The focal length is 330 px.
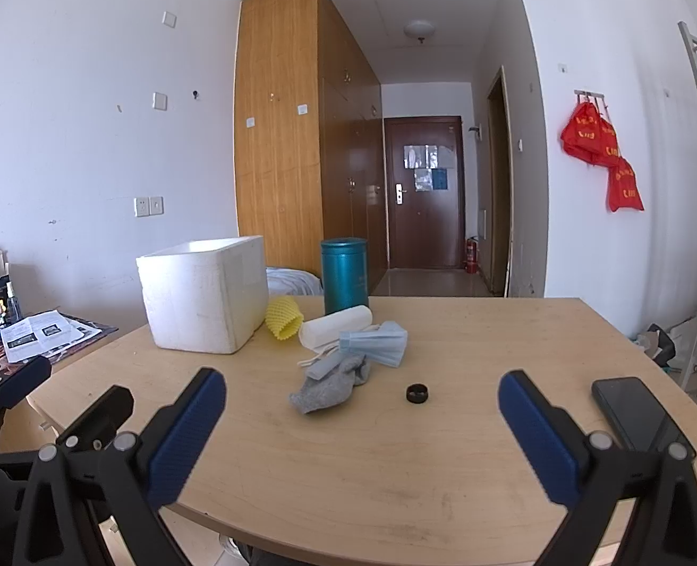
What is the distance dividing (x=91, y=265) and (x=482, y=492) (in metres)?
1.366

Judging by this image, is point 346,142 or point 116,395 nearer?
point 116,395

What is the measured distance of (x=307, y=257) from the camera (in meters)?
1.941

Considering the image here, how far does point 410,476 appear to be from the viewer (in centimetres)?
23.0

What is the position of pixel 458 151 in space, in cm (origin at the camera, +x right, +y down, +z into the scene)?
(138.7, -167.5, 372.8)

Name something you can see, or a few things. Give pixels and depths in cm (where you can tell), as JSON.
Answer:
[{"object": "yellow foam net", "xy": [283, 324]}, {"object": "teal canister", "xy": [344, 275], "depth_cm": 56.6}, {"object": "blue face mask", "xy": [375, 344], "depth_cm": 40.7}, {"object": "white foam box", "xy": [205, 293], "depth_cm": 44.6}, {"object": "black phone", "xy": [638, 418]}, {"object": "small black cap", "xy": [417, 393], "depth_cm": 33.3}]

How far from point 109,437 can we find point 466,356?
419mm

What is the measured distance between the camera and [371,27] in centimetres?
220.3

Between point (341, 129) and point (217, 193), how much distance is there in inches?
38.83

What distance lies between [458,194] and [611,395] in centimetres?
399.0

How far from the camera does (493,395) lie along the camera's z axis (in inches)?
12.81

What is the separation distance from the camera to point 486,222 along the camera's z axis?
126.61 inches

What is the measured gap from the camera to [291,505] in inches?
8.07

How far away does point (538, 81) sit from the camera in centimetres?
125.6

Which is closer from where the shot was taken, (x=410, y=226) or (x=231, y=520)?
(x=231, y=520)

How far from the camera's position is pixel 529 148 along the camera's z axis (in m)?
1.636

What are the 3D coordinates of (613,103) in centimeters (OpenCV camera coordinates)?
(144.8, -99.0, 113.2)

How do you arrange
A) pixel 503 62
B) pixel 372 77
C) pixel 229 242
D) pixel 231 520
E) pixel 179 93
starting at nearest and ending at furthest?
1. pixel 231 520
2. pixel 229 242
3. pixel 179 93
4. pixel 503 62
5. pixel 372 77
